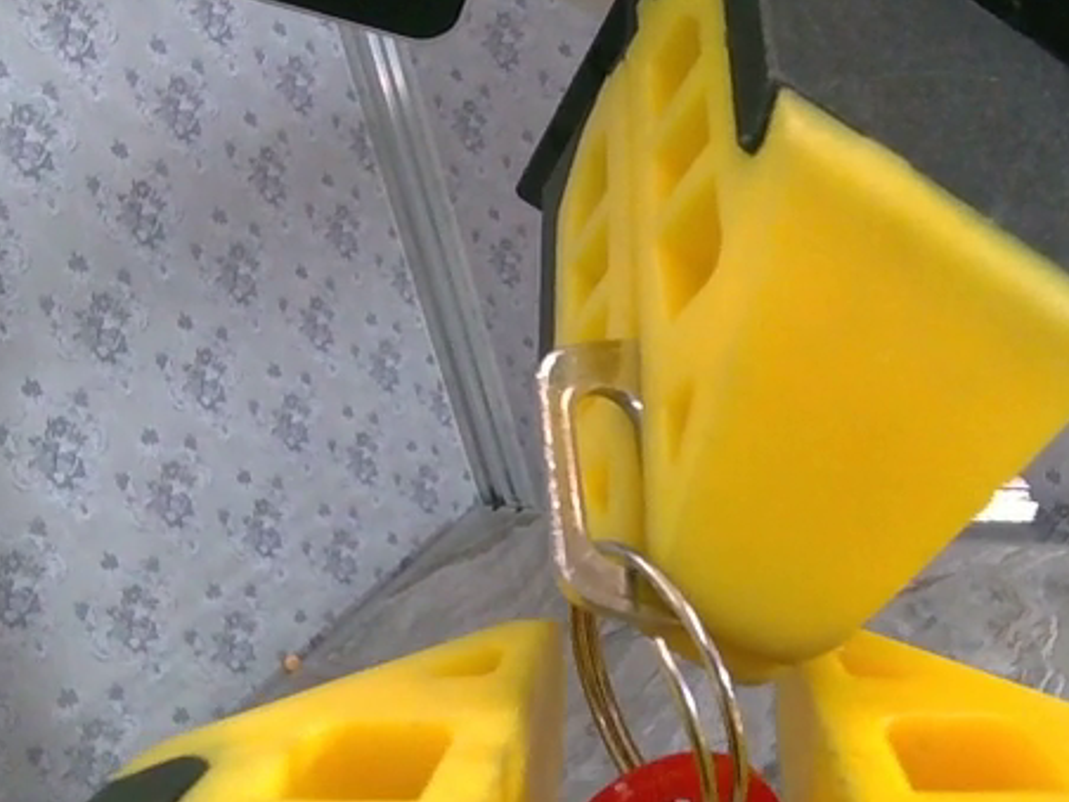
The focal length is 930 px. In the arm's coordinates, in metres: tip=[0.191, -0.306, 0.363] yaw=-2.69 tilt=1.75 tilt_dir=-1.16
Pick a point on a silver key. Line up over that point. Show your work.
Silver key: pixel (578, 474)
Where the gripper would land: (668, 670)
Offset right in the image ≈ -0.002 m
Offset up in the image ≈ -0.008 m, ignoring height (the point only appears above the landing spot because of the viewpoint)
Image right, in the arm's axes = (cos(yaw), sin(yaw)) = (cos(-2.69), sin(-2.69)) = (-0.900, -0.436)
Image up, in the arm's axes = (-sin(yaw), cos(yaw)) = (0.436, -0.900)
Move = offset right × image right + offset up × image up = -0.002 × (-0.900, -0.436) + (-0.008) × (0.436, -0.900) = (-0.002, 0.008) m
Goal = tip + move = (0.191, -0.306) + (-0.002, 0.008) = (0.189, -0.298) m
Distance to move = √((-0.002)² + 0.008²) = 0.008 m
Already lined up (within 0.02 m)? 0.008 < 0.02, so yes
